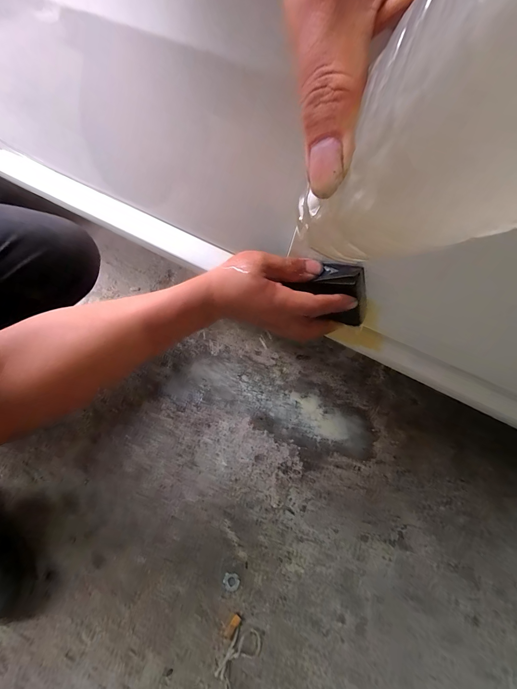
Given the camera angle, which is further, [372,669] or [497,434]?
[497,434]

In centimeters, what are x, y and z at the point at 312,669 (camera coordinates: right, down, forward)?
(7.6, 46.9, 38.6)

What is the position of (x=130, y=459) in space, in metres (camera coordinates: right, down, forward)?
(-0.246, 0.221, 0.502)

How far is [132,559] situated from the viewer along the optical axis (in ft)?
1.383

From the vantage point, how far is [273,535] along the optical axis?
0.470 meters

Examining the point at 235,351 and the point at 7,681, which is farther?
the point at 235,351

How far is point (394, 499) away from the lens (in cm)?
53.2

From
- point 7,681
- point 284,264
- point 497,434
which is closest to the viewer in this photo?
point 284,264

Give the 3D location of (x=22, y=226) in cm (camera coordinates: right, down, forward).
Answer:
(-34.8, -17.0, 39.2)

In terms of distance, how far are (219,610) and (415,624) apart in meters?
0.304

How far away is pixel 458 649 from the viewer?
1.392 ft

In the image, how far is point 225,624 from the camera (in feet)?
1.300

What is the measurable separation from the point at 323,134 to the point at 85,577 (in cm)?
60.9

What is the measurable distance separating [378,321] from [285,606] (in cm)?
45.3

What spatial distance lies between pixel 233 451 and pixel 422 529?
0.363m

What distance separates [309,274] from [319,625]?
1.691ft

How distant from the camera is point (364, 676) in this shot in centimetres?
39.0

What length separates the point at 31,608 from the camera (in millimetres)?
368

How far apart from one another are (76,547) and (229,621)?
26.8 cm

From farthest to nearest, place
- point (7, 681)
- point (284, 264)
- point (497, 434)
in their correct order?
point (497, 434) > point (7, 681) > point (284, 264)

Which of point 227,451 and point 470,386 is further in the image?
point 227,451

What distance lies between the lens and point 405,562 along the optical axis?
478mm

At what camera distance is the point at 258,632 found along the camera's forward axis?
0.398m
